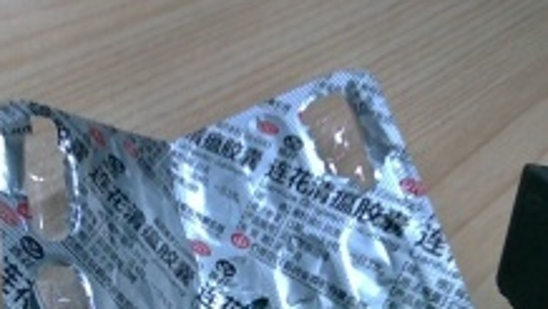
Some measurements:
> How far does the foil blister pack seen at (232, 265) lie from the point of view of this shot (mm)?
Around 105 mm.
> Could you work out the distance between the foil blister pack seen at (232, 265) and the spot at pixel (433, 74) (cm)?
They're about 8.0 cm apart.
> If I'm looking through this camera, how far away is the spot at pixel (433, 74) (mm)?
It's roughly 151 mm from the lens.
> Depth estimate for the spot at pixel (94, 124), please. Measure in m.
0.104 m or so.
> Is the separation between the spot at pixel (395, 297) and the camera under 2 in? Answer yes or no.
No
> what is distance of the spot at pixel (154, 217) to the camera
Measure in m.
Looks like 0.105 m.
